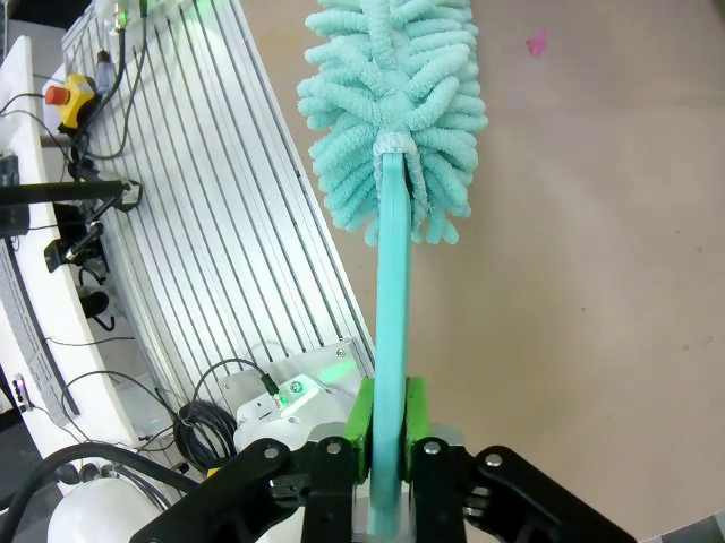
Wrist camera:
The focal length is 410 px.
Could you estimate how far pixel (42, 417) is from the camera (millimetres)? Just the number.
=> 731
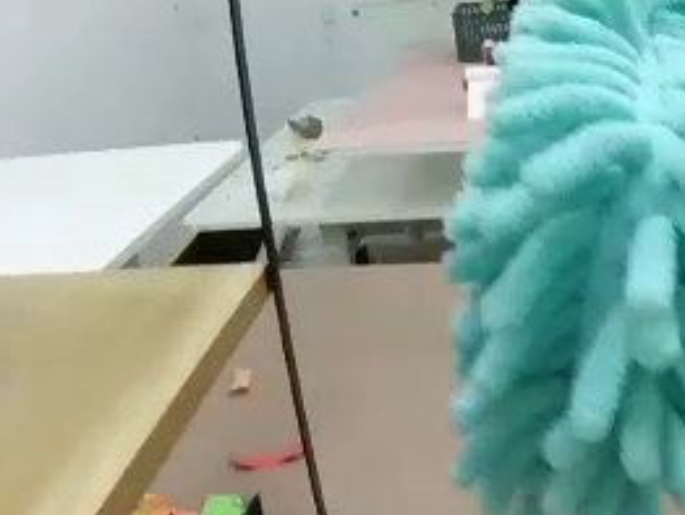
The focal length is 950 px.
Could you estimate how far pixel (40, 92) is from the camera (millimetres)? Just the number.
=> 2423
